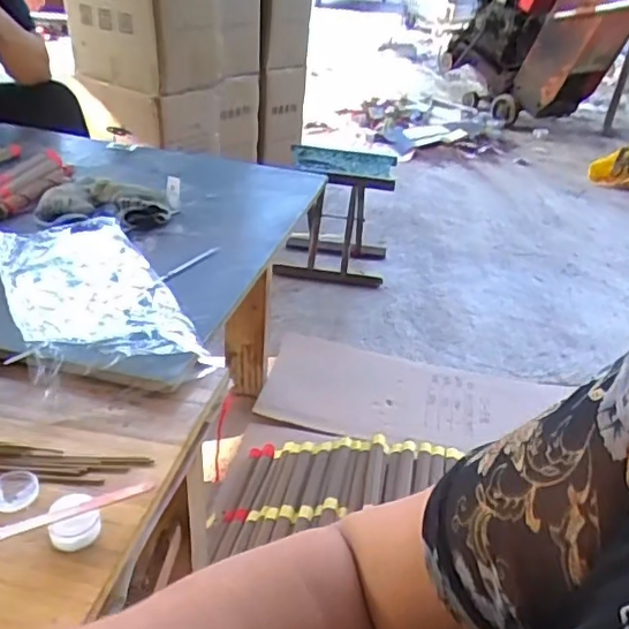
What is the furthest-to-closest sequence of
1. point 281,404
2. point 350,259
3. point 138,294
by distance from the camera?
point 350,259 > point 281,404 > point 138,294

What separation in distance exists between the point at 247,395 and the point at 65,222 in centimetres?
52.4

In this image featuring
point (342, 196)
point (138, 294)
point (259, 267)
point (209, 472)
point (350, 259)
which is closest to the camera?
point (138, 294)

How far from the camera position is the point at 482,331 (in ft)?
5.351

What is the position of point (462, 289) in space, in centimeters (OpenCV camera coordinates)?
(40.8, -6.8, 178.6)

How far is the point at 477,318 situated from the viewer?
1.675 m

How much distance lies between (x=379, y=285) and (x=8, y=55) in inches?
40.14

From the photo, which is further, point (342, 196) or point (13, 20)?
point (342, 196)

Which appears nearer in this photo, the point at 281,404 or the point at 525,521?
the point at 525,521

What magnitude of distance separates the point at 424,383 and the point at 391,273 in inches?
19.92

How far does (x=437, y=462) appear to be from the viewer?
39.83 inches

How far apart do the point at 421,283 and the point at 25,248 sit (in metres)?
1.176

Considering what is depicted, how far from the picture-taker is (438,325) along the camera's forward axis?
63.90 inches

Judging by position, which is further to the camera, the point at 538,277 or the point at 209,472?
the point at 538,277

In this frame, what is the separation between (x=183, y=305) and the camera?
743mm

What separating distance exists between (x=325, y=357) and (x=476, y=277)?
2.194ft

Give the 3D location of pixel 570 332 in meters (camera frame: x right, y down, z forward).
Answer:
(0.650, 0.045, 1.641)

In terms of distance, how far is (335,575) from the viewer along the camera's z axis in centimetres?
27.6

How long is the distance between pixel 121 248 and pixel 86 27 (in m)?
1.500

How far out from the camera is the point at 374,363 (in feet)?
4.668

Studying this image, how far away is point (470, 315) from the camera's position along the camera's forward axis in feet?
5.509

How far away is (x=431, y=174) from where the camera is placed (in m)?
2.599

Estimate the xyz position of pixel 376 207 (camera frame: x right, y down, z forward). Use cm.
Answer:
(21.1, -36.5, 222.1)
